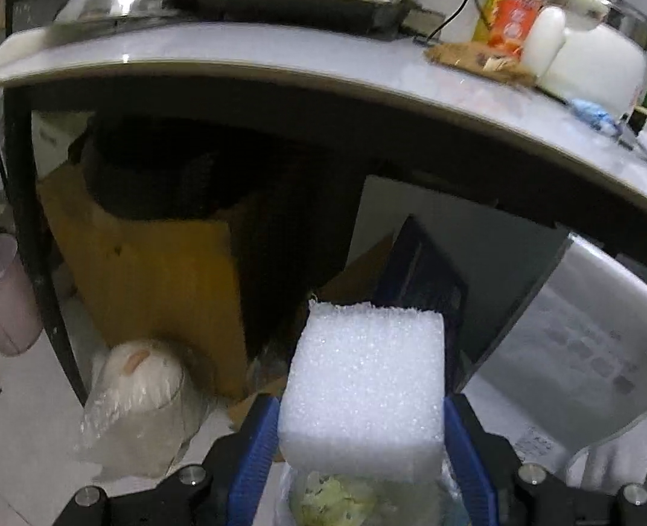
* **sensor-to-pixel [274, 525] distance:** 57.4 cm
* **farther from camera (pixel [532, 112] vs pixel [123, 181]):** pixel [123, 181]
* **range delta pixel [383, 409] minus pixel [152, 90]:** -12.4 cm
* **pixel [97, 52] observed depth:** 28.0 cm
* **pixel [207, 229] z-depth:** 46.7 cm
